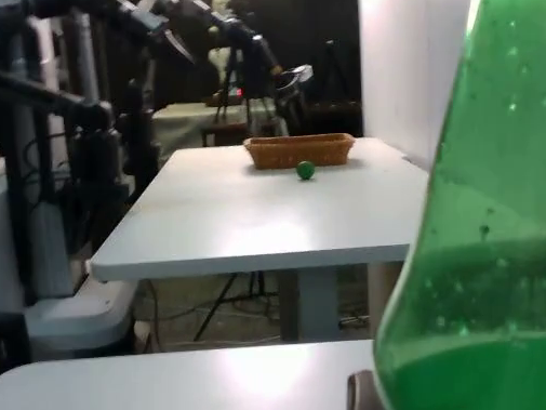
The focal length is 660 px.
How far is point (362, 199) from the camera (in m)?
1.28
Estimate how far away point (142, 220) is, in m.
1.20
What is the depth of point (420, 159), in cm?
165.7
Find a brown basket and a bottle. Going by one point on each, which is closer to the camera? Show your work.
Brown basket: pixel (321, 149), depth ≈ 171.4 cm
Bottle: pixel (500, 348), depth ≈ 7.8 cm
Comparison: 7.8 < 171.4
Closer to the camera: bottle
